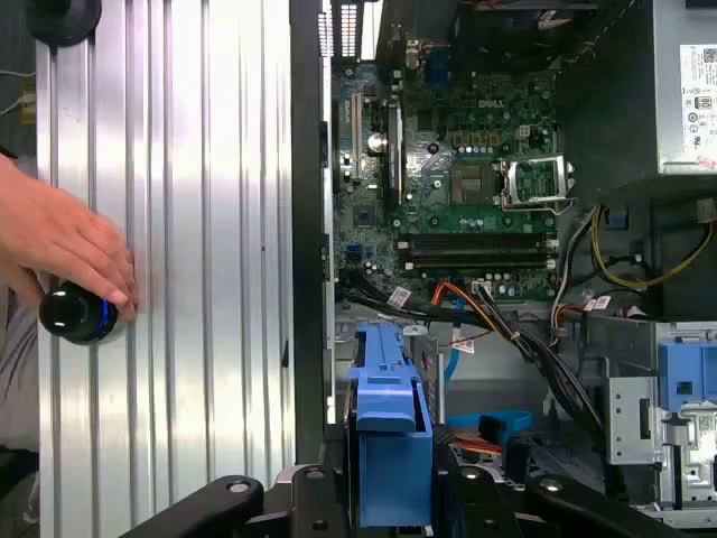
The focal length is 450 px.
Question: depth from camera for the disk at <391, 426>
Roughly is fine. Reply in plain English.
Answer: From the lens, the disk at <391, 426> is about 131 mm away.

Question: Determine whether the round black knob at <74, 314> is located at a distance greater than 1000 mm from the camera. (Y/N)
Answer: N

Question: So how far away from us is the surface at <139, 448> in this picture? Roughly is fine. Reply in plain English.
Answer: The z-distance from the camera to the surface at <139, 448> is 463 mm.

Question: How much farther into the scene does the surface at <242, 46> lie than the surface at <683, 340>? Roughly is fine. Reply in plain English.
Answer: The surface at <242, 46> sits deeper in the scene than the surface at <683, 340>, by 167 mm.

Question: The surface at <530, 395> is less than 300 mm from camera, true? (Y/N)
Answer: N

Question: Camera-to-surface at <369, 513> range? Roughly is fine. Reply in plain English.
Answer: Looking through the camera, the surface at <369, 513> is about 130 mm away.

Question: How far is the surface at <141, 220> from me, looking through this camera? Roughly is fine. Reply in plain English.
Answer: The surface at <141, 220> has a depth from the camera of 466 mm.

Question: How far would I have to move to get from the disk at <391, 426> to the round black knob at <74, 314> in a straight line? Roughly is fine. Reply in plain English.
Answer: From the disk at <391, 426> to the round black knob at <74, 314> it is 385 mm.

